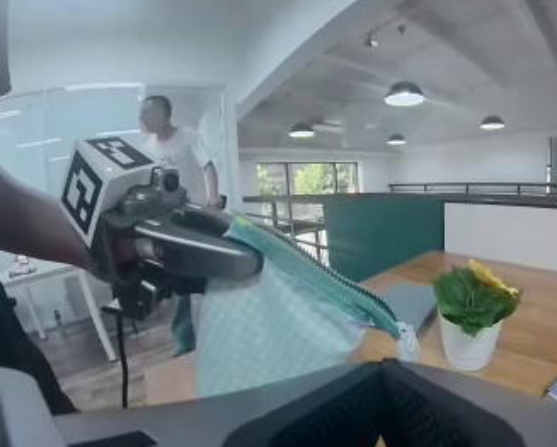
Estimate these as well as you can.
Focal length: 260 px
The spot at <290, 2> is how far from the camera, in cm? 191.3 centimeters
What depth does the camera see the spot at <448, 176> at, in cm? 456.7 centimeters
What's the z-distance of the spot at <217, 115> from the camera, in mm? 3092 millimeters
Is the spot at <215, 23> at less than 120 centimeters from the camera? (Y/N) N
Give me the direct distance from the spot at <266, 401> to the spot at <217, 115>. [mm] 3374 millimeters
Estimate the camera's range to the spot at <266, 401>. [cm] 7.3 centimeters
